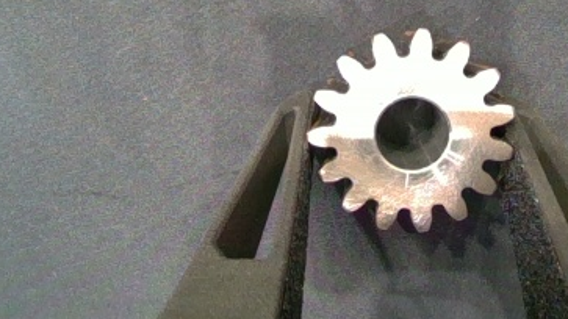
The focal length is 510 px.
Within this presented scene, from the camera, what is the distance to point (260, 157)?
10.1 cm

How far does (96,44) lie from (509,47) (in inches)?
4.09

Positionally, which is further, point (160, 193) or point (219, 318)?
point (160, 193)

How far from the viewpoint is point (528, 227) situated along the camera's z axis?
90 mm

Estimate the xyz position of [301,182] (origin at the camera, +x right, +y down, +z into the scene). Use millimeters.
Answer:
(4, 4, 96)

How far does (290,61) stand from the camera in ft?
0.419

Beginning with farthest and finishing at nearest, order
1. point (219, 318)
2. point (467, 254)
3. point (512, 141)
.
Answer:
point (467, 254) → point (512, 141) → point (219, 318)

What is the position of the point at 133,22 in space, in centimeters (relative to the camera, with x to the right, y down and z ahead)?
(-3.7, -3.4, 13.1)

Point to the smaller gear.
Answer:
[410,135]

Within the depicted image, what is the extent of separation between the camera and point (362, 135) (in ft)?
0.334

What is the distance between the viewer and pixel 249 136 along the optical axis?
0.135m

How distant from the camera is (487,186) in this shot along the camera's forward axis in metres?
0.102

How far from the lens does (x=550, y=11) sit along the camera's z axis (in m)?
0.115

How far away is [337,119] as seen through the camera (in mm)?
102

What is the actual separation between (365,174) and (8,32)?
9.8 cm

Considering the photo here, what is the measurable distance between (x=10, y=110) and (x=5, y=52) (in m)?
0.015

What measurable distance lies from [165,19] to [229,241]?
0.069 metres
